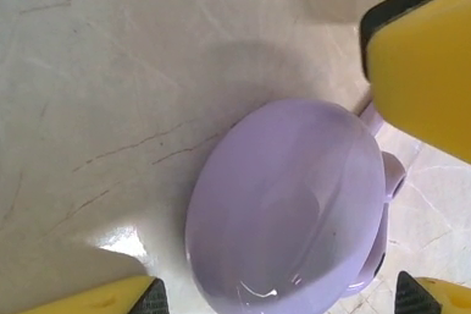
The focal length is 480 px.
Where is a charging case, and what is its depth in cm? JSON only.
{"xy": [286, 230], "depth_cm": 8.7}
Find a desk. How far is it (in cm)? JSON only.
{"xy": [78, 10], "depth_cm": 7.2}
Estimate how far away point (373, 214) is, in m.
0.100
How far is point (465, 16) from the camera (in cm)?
6.4
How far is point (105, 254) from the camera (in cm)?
8.4
